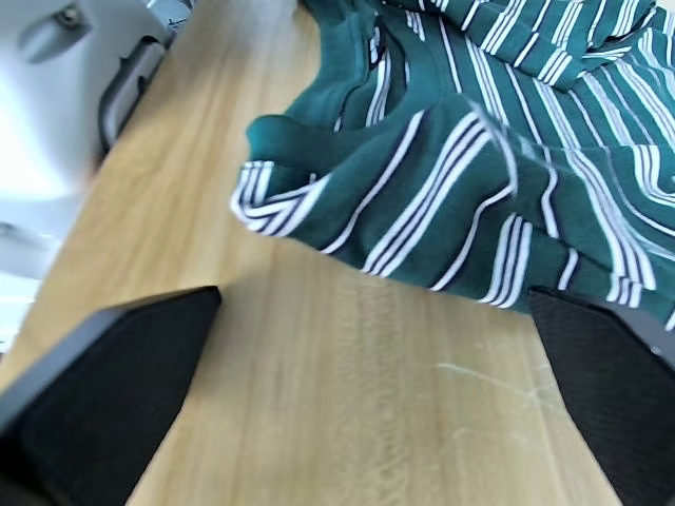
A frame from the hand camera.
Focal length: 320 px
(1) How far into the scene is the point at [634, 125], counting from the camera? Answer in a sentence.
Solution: From the lens, the point at [634, 125] is about 17.6 cm away.
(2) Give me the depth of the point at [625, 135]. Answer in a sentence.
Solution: The range from the camera to the point at [625, 135] is 17.4 cm.
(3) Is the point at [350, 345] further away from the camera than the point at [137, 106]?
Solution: no
